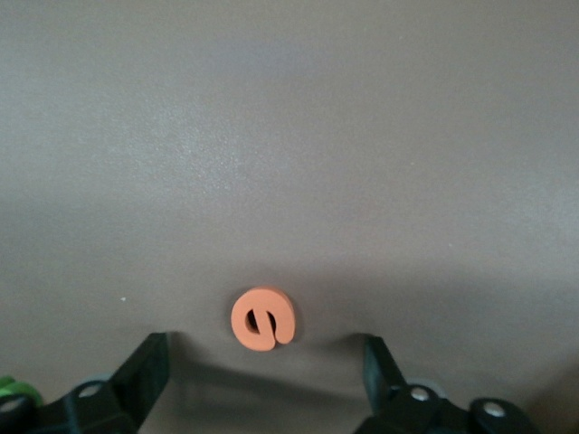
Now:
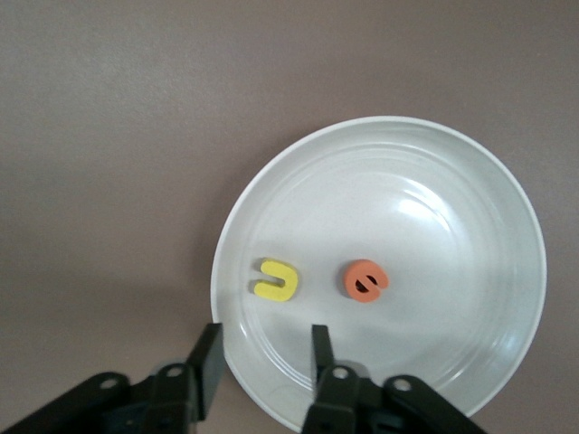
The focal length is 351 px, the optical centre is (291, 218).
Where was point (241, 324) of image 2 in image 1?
out of view
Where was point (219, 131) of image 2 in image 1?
[503, 349]
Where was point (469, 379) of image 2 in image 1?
out of view
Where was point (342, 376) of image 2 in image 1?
on the gripper
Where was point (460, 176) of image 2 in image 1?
out of view
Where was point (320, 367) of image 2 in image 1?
on the gripper
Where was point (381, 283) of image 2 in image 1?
out of view
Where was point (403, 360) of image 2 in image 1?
out of view
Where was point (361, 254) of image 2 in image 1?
out of view
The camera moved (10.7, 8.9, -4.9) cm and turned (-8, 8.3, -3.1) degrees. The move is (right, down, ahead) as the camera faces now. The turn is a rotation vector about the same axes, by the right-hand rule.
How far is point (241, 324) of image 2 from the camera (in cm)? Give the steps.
In image 1: out of view, so can't triangulate
Depth by eye ≈ 21.0 cm
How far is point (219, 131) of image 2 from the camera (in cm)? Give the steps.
In image 1: (503, 349)
Lens distortion: small
Corrected for the turn = (503, 349) rotated by (8, -8.3, 3.1) degrees = (427, 297)
Parallax in x = 427 - 219 = 208 px
Pixels from centre = 427 - 291 = 136 px
Depth = (focal length * move right - pixels from centre * move ahead) / parallax = (351 * 10.7 - 136 * (-4.9)) / 208 = (3755.7 - (-666.4)) / 208 = 4422.1 / 208 = 21.3 cm
